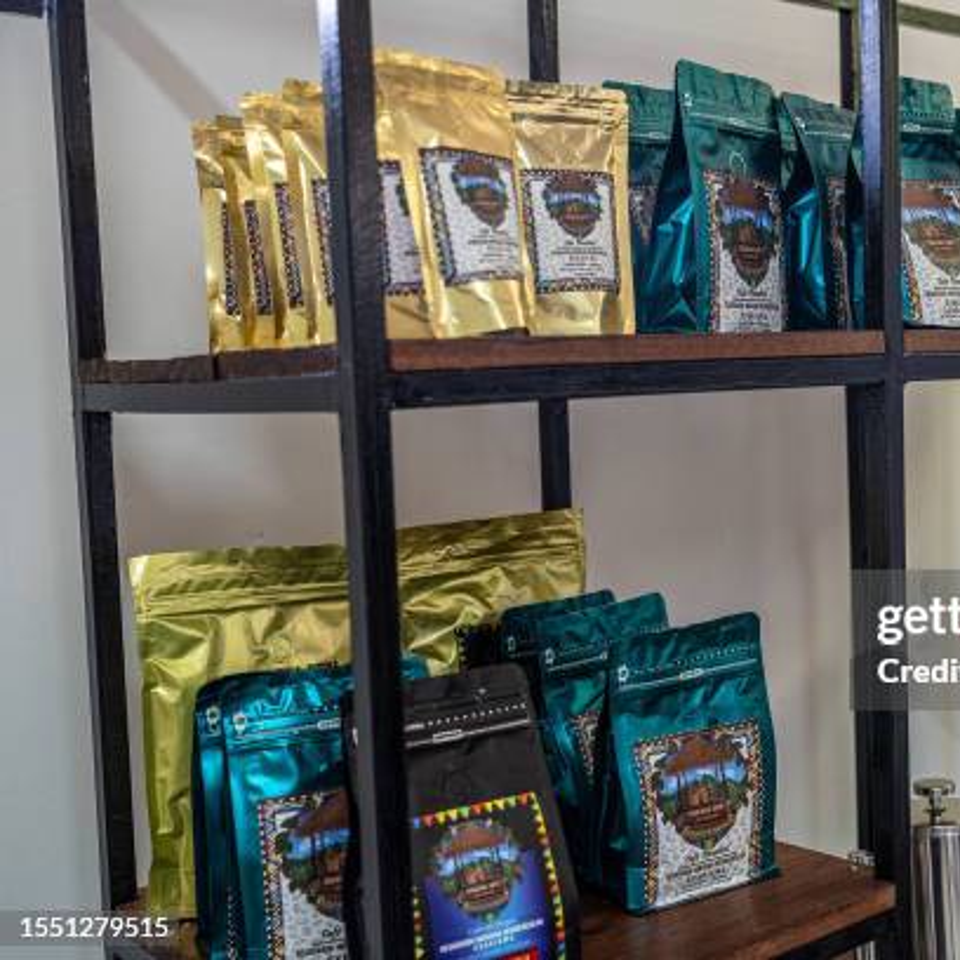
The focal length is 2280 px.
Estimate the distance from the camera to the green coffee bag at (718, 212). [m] Around 1.96 m.
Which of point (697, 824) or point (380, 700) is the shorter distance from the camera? point (380, 700)
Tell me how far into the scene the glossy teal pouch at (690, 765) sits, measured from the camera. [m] Somewhere near 1.95 m.
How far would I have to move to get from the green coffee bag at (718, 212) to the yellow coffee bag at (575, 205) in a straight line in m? It comes to 0.18 m.
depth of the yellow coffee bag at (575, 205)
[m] It's about 1.83 m away.
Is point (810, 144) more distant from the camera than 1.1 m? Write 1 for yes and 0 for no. 1
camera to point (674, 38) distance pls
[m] About 2.48 m from the camera.
